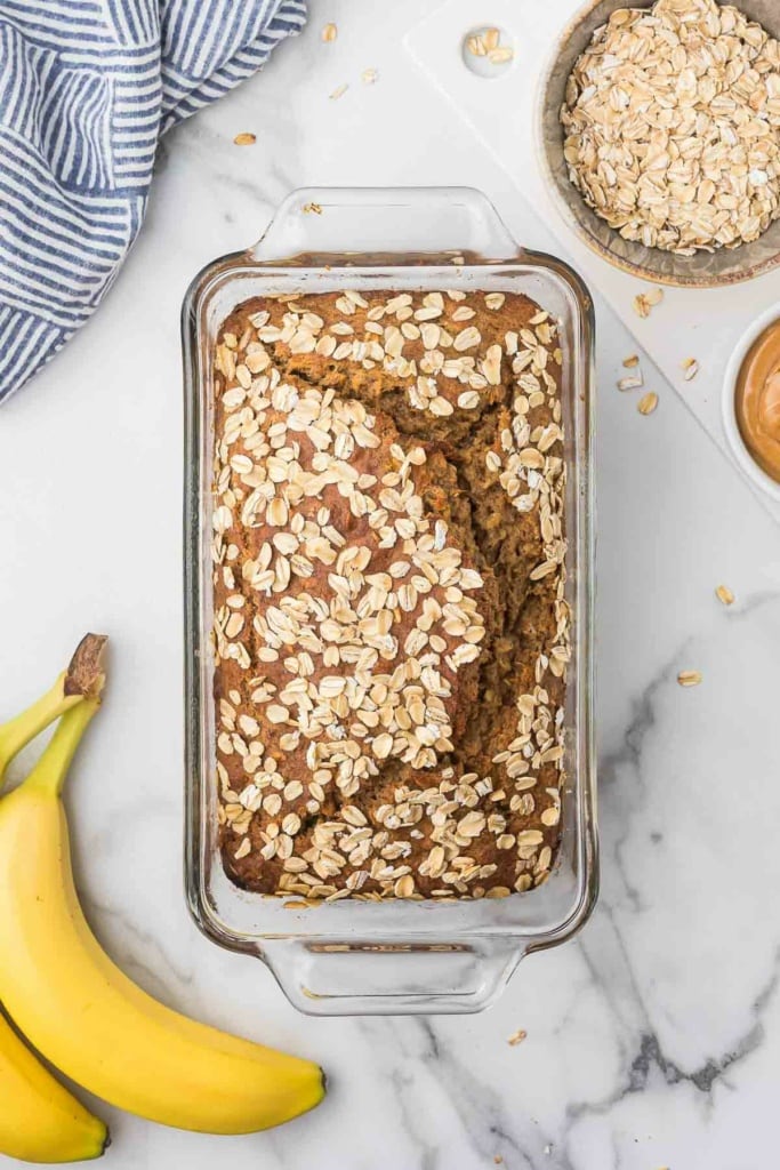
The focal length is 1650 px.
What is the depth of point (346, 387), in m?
0.51
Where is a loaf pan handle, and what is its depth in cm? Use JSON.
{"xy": [386, 225], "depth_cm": 54.2}
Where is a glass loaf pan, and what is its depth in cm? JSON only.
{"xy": [393, 931], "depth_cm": 53.8}
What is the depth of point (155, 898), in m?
0.58
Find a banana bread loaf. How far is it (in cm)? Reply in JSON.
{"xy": [391, 594], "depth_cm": 50.1}
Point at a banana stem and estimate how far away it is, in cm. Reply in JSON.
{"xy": [62, 748], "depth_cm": 57.2}
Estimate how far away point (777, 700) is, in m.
0.58
